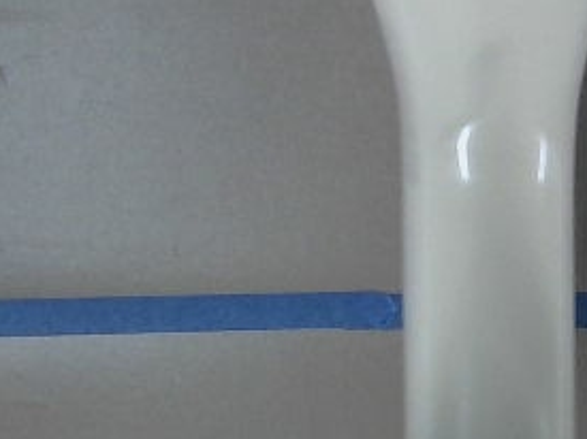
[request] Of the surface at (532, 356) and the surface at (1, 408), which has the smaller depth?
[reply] the surface at (532, 356)
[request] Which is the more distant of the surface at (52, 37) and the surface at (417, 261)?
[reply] the surface at (52, 37)
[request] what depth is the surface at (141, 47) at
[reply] 8.5 in
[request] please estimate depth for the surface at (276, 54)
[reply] 8.4 in
